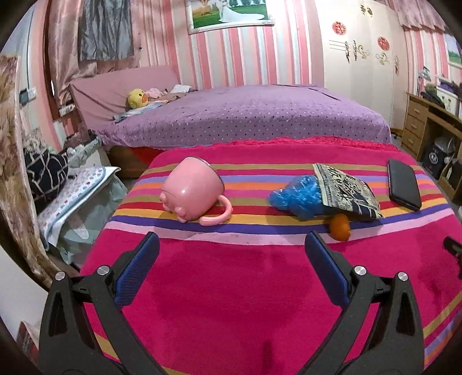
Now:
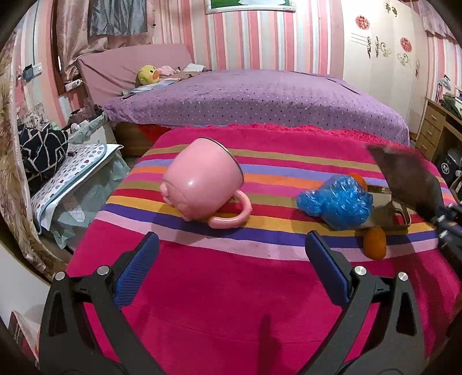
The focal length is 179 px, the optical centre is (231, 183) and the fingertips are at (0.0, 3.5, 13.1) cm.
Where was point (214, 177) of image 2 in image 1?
[201, 186]
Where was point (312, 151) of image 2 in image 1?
[284, 159]
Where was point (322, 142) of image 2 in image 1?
[292, 151]
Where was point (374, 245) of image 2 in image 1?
[339, 229]
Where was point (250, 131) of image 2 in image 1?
[230, 148]
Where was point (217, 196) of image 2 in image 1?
[204, 201]
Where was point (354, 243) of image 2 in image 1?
[322, 229]
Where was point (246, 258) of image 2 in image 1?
[230, 245]
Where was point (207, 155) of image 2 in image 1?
[195, 170]
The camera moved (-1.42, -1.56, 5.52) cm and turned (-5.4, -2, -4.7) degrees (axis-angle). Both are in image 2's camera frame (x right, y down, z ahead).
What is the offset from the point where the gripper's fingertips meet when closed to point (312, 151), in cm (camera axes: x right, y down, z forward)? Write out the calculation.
Same point in image 1: (284, 159)
Lens distortion: too large to triangulate
Depth ≈ 27.5 cm
Right of the camera ≈ 13.7 cm
Down from the camera ≈ -5.3 cm
From the fingertips = (right, down, depth) - fingertips = (13.7, -5.3, 27.5) - (0.0, 3.5, 13.1) = (13.7, -8.8, 14.4) cm
Between the fingers? no
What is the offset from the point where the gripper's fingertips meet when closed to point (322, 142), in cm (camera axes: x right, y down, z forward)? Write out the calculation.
Same point in image 1: (292, 151)
Lens distortion: too large to triangulate
Depth ≈ 28.6 cm
Right of the camera ≈ 16.4 cm
Down from the camera ≈ -7.3 cm
From the fingertips = (right, down, depth) - fingertips = (16.4, -7.3, 28.6) - (0.0, 3.5, 13.1) = (16.4, -10.8, 15.5) cm
Between the fingers? no
